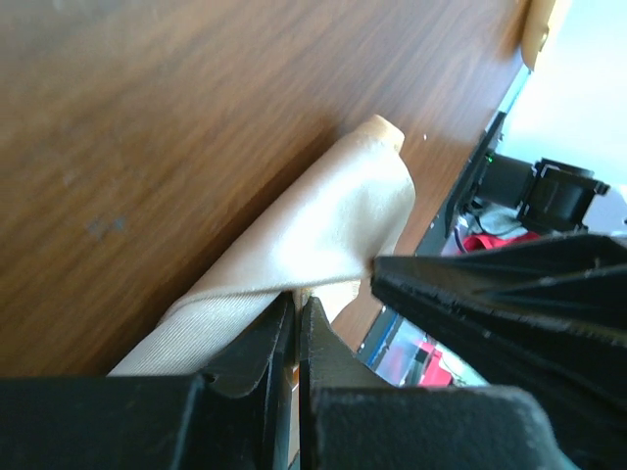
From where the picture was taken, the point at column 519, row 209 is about 49 cm away.
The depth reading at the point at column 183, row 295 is 11 cm.
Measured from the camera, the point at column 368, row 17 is 14 cm away.
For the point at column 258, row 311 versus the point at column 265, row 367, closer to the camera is the point at column 265, row 367.
